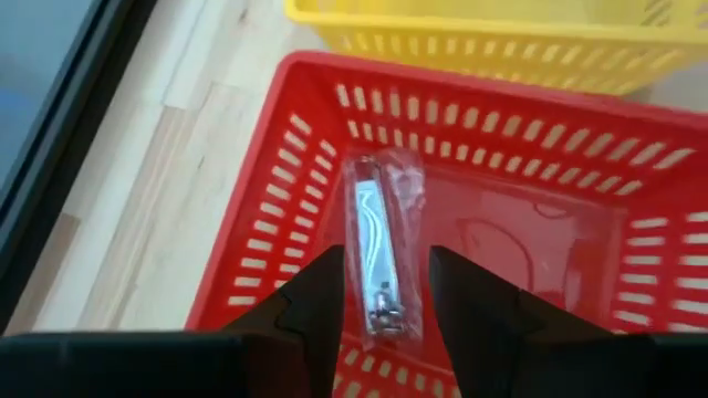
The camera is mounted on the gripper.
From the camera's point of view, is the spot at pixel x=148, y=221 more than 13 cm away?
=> yes
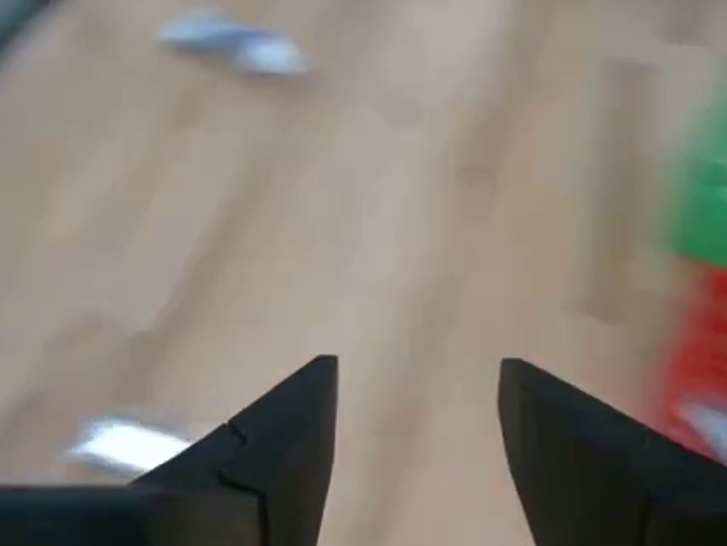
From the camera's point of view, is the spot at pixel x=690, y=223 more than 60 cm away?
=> no
